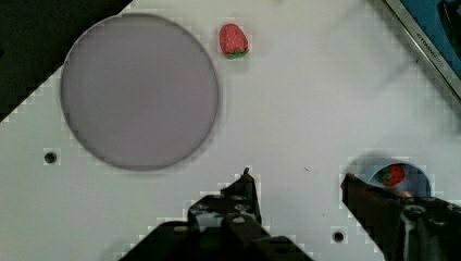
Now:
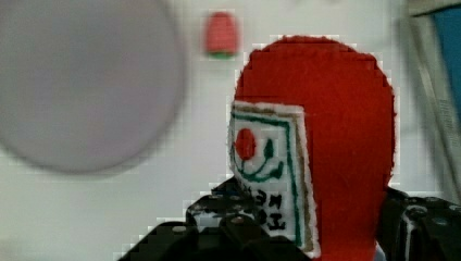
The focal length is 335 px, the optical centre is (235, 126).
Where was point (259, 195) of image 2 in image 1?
moved
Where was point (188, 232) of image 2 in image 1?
on the gripper
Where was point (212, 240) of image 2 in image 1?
on the gripper
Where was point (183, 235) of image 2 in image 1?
on the gripper
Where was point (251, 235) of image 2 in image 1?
on the gripper
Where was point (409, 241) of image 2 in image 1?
on the gripper
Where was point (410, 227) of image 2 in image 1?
on the gripper
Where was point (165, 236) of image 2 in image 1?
on the gripper
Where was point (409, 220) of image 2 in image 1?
on the gripper
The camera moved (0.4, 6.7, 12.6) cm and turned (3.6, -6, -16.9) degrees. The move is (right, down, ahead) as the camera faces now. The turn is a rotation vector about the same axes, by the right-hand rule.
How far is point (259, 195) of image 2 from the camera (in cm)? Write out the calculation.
Match in image 1: it moved, so can't triangulate
Depth by eye ≈ 13.0 cm
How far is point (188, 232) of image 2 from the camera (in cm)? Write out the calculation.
Match in image 1: it moves with the camera, so can't triangulate
Depth by eye ≈ 10.2 cm
